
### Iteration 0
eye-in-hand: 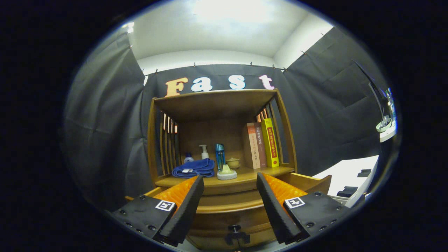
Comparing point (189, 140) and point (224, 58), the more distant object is point (224, 58).

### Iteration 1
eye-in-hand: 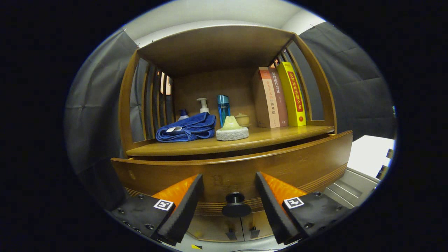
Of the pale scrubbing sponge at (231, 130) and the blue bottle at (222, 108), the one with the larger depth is the blue bottle.
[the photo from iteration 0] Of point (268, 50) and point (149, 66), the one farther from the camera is point (268, 50).
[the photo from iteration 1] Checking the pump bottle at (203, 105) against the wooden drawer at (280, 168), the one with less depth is the wooden drawer.
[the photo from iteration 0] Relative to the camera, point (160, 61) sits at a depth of 1222mm.
